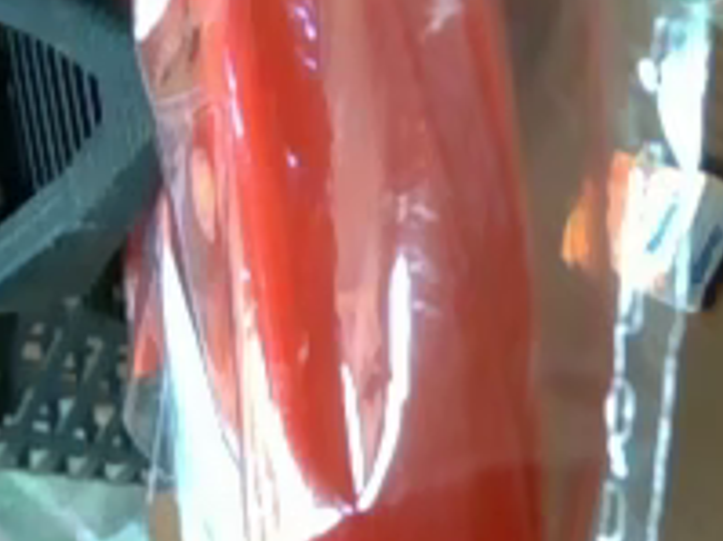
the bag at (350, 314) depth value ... 7.1 cm
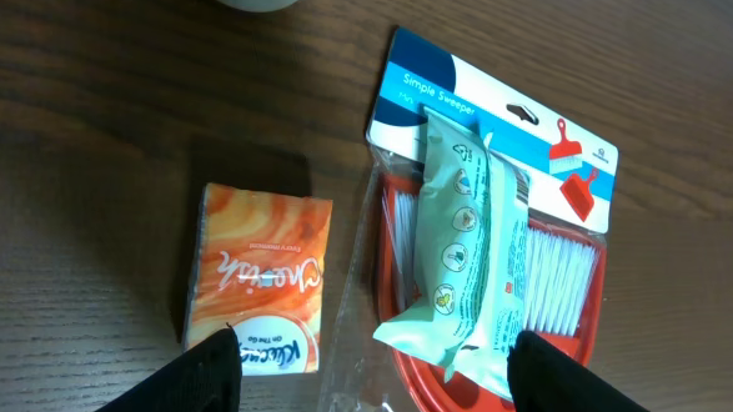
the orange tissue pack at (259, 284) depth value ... 15.9 cm
